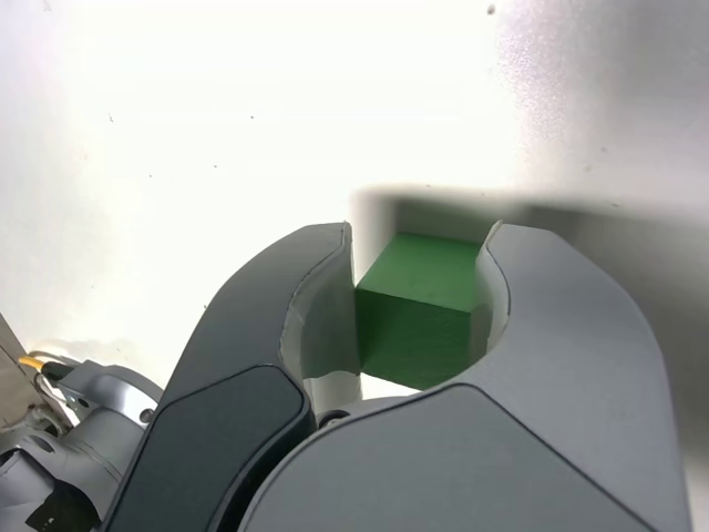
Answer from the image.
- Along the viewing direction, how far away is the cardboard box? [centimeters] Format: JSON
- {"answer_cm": null}
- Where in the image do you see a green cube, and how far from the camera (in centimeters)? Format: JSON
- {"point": [418, 314], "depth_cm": 12.2}
